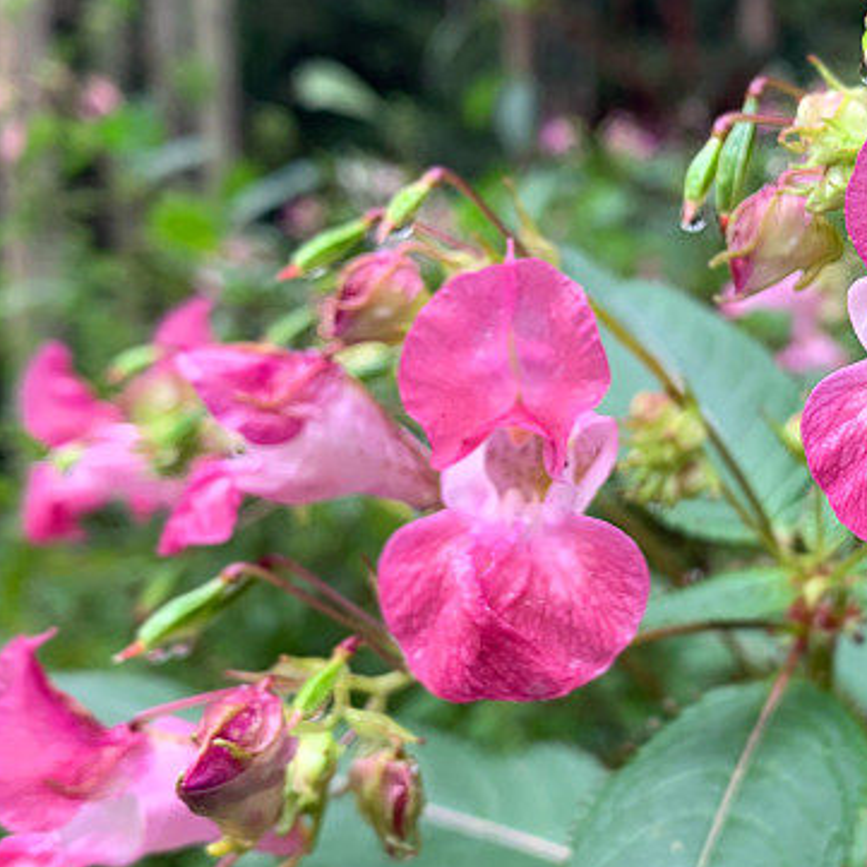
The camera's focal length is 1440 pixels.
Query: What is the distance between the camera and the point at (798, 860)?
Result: Looks like 132 millimetres.
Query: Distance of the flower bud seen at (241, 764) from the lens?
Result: 131 millimetres or so.
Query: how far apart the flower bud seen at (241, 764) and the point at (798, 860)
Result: ~52 millimetres
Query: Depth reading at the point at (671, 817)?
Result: Its depth is about 139 millimetres.
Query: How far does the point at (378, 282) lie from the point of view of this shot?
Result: Estimated at 145 millimetres.
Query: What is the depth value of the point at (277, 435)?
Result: About 146 millimetres.
